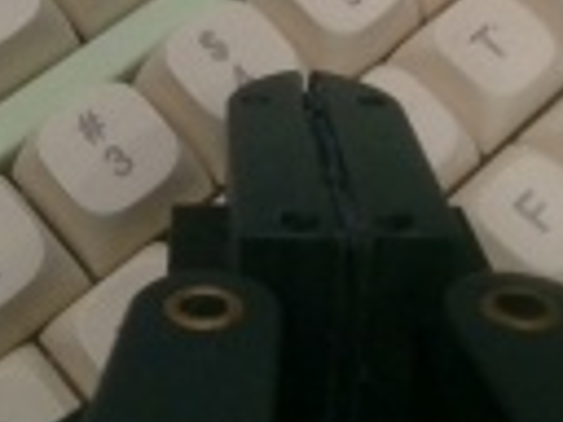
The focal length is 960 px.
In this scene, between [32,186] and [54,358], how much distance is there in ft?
0.06

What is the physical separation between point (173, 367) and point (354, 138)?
3.1 centimetres

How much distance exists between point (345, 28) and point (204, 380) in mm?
67

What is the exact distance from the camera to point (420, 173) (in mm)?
83

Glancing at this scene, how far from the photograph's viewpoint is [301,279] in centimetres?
7.6

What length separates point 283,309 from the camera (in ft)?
0.25

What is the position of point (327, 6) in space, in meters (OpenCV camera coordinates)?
(0.006, -0.026, 0.120)

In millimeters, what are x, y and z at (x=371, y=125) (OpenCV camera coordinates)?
(8, -8, 89)

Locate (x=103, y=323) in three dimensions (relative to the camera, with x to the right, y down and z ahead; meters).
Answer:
(-0.019, 0.012, 0.104)

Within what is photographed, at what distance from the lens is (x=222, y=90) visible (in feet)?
0.38

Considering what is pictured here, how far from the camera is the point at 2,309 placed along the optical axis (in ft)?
0.33

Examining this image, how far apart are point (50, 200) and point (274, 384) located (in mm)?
52

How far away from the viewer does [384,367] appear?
0.256 feet

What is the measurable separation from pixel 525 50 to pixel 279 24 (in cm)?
3.2

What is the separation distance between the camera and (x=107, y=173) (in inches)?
4.26

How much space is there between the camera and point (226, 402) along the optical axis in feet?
0.21

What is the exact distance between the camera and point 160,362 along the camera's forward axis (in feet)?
0.22
